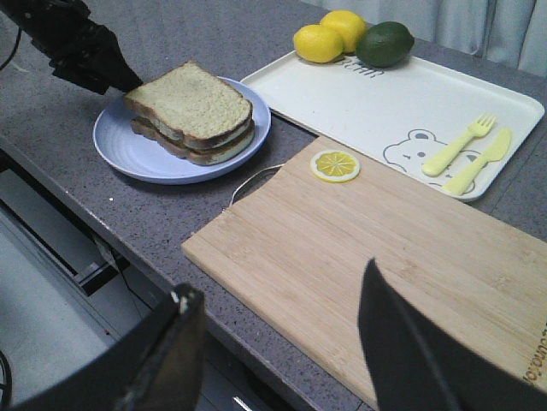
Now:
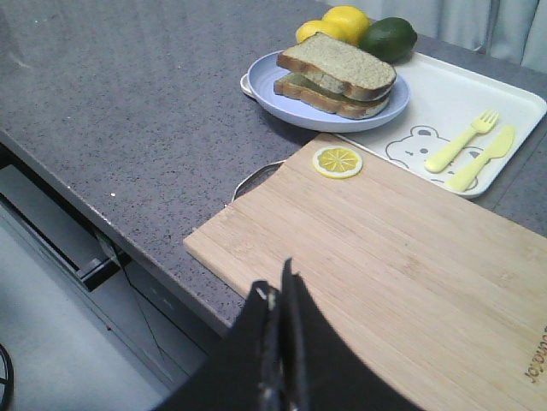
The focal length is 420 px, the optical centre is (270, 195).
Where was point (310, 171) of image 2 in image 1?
[308, 175]
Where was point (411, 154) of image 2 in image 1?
[409, 158]
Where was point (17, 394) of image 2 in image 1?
[15, 399]
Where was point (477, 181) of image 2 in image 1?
[474, 185]
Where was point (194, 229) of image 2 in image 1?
[192, 233]
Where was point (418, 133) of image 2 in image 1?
[415, 136]
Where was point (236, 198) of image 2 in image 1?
[234, 202]
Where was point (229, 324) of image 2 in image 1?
[227, 329]
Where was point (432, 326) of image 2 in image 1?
hidden
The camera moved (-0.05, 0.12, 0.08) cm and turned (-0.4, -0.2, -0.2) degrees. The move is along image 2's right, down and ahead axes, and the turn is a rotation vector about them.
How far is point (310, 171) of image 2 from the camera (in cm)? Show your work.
Same point in image 1: (308, 175)
Lens distortion: small
Corrected for the turn = (308, 175) rotated by (0.4, 0.2, 0.2) degrees = (310, 172)
Shift in y = 172 - 171 = 1 px, too small to triangulate
Depth ≈ 48.7 cm
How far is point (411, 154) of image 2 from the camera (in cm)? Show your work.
Same point in image 1: (409, 158)
Lens distortion: small
Corrected for the turn = (409, 158) rotated by (0.4, 0.2, 0.2) degrees = (411, 155)
Shift in y = 155 - 154 = 1 px, too small to triangulate
Depth ≈ 52.7 cm
